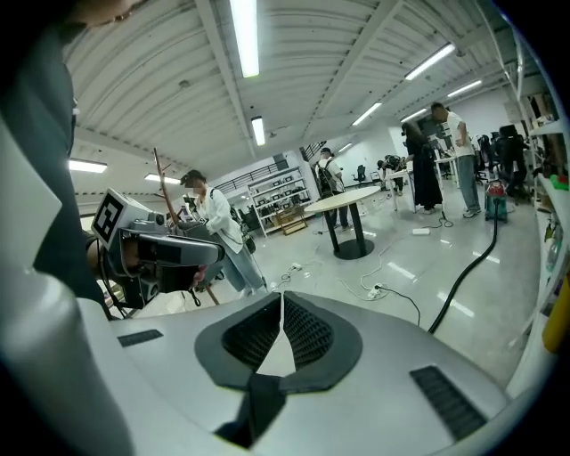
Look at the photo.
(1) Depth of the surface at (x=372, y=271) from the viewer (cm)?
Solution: 123.3cm.
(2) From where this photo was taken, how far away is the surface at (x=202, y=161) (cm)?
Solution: 339.0cm.
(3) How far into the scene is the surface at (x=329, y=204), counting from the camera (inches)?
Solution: 56.2in.
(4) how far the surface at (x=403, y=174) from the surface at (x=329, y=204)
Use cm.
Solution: 189.3cm.
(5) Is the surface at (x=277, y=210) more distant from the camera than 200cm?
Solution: Yes.
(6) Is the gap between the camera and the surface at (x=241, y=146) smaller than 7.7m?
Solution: Yes.
